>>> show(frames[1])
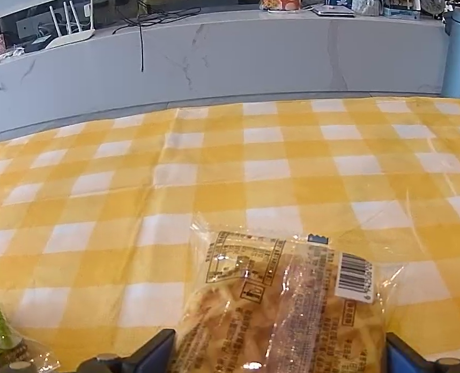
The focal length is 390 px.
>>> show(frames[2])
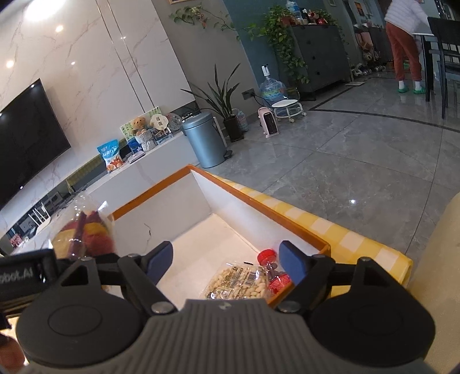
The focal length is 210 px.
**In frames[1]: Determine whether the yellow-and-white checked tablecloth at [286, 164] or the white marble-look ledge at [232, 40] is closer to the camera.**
That would be the yellow-and-white checked tablecloth.

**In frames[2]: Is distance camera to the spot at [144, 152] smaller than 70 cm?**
no

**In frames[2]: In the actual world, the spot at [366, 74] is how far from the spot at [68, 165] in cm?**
Best guess: 438.9 cm.

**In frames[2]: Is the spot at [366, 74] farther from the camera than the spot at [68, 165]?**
yes

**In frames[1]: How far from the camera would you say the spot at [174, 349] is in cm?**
11.3 cm, roughly.

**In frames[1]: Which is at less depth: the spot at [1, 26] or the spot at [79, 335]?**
The spot at [79, 335] is closer.

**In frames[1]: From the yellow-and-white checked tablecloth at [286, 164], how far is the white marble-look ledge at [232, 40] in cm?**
About 124.2 cm.

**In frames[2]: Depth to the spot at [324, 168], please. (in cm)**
Looks like 112.6 cm.

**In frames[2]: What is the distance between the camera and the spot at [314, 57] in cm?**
Roughly 207.8 cm.

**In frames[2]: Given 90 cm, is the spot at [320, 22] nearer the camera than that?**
no

